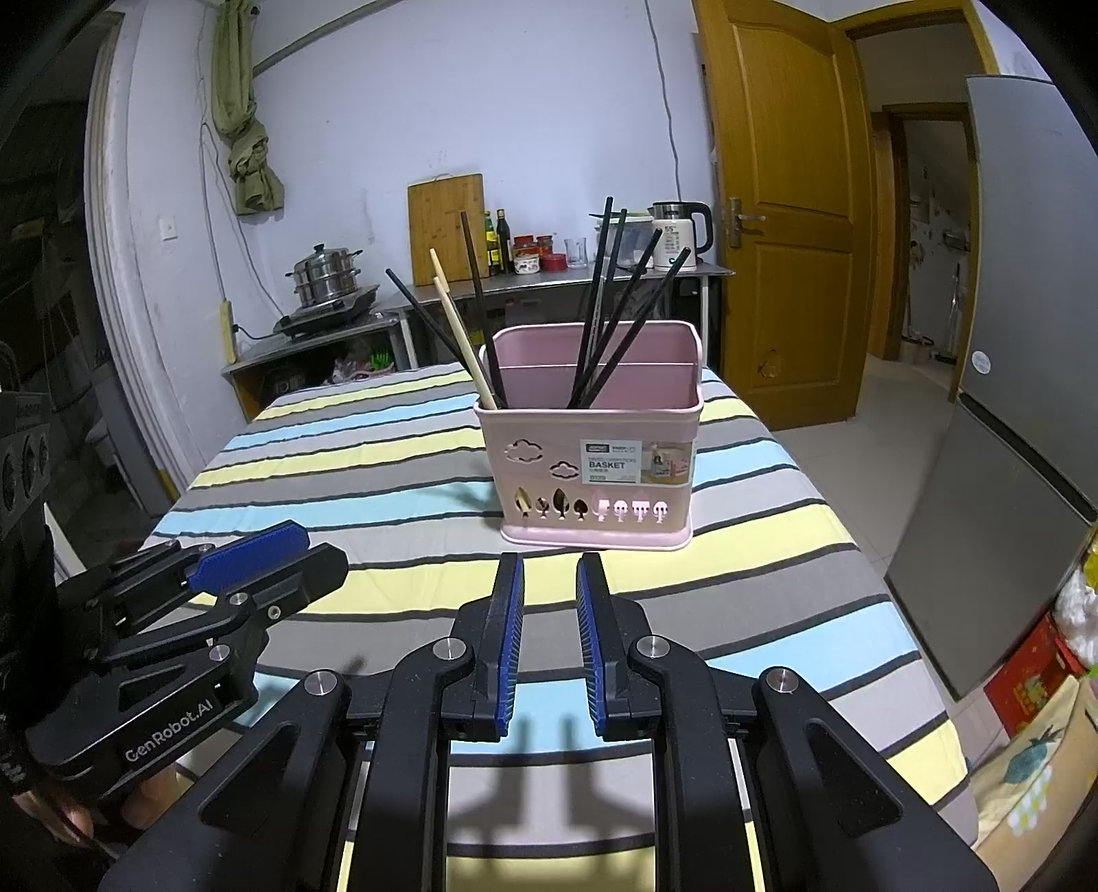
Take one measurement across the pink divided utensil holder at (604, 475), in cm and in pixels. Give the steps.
Physical size ≈ 13.8 cm
Edge pixels: (483, 435), (696, 435)
Size in pixels = 696 - 483 = 213 px
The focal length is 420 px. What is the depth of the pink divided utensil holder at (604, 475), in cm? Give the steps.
Depth = focal length * physical size / size in pixels = 420 * 13.8 / 213 = 27.2 cm
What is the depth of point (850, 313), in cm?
141.8
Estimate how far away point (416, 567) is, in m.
0.31
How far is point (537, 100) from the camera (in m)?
1.23
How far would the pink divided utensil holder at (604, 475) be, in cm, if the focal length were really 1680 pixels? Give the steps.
Depth = focal length * physical size / size in pixels = 1680 * 13.8 / 213 = 108.8 cm
